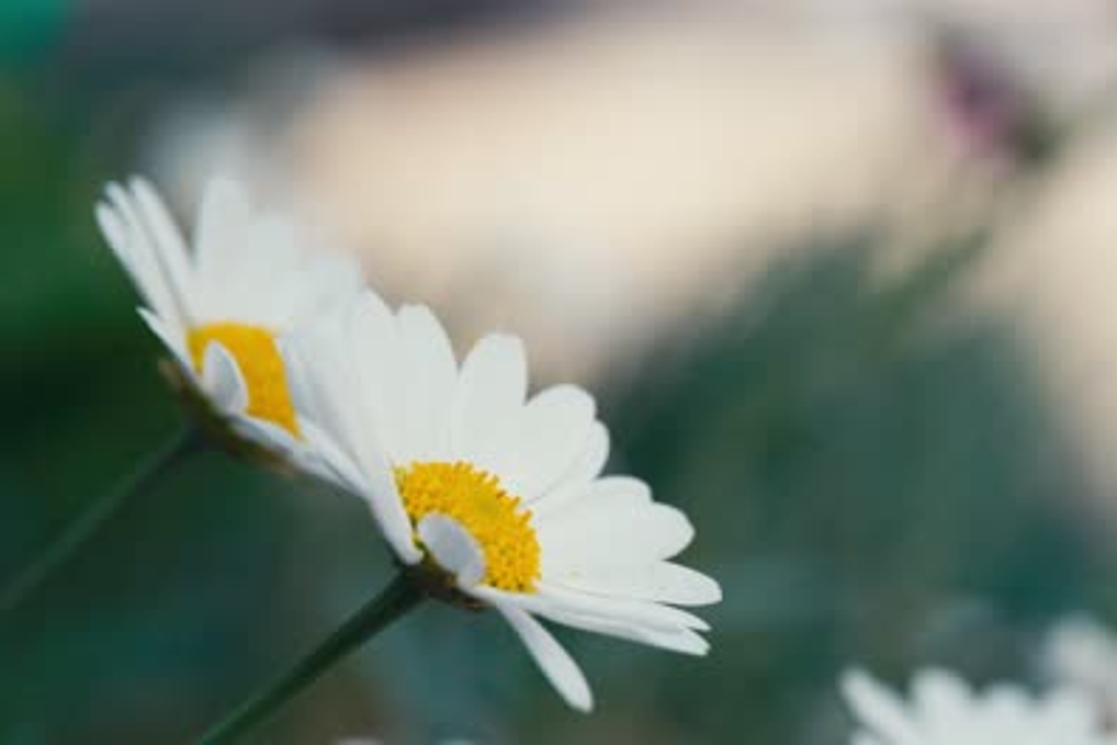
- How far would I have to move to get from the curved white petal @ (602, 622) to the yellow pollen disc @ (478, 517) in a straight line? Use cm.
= 2.2
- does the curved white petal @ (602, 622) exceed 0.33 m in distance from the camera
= no
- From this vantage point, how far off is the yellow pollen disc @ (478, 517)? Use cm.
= 24.1
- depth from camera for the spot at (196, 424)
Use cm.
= 25.9
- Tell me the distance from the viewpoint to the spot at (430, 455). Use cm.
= 24.2
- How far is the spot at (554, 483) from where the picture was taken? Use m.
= 0.247
